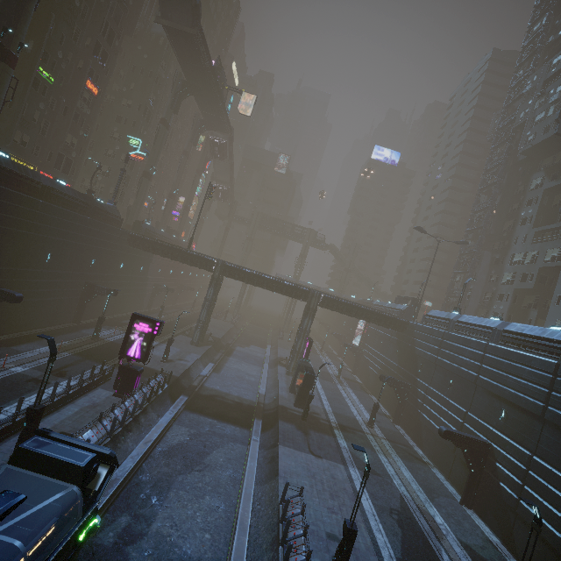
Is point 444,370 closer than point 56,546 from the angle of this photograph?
No

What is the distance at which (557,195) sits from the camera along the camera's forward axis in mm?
40062

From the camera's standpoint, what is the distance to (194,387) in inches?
1035

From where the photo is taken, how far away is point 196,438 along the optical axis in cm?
2016

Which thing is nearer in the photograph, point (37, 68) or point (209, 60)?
point (37, 68)

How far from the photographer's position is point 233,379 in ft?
110

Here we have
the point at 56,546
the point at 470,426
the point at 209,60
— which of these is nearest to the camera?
the point at 56,546

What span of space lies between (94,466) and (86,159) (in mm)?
52266

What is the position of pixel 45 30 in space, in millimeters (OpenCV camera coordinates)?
(-24293, -25832, 28953)

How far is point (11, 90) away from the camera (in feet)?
93.8

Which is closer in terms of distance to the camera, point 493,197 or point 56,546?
point 56,546

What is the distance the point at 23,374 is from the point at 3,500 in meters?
17.1

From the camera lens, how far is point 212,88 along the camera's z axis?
4512 cm

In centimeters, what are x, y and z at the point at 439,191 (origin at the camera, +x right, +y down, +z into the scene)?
(4109, -2298, 7244)

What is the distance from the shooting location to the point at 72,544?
308 inches

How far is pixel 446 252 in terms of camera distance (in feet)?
225

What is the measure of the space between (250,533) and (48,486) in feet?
34.5

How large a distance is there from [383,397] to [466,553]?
74.8 ft

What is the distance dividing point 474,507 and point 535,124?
51831mm

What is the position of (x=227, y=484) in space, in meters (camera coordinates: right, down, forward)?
(-3.18, 12.20, 16.80)

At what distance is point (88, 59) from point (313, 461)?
50.3 m

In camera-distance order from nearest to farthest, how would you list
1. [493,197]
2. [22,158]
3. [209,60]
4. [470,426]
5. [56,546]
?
[56,546]
[470,426]
[22,158]
[209,60]
[493,197]

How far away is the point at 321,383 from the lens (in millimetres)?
38969
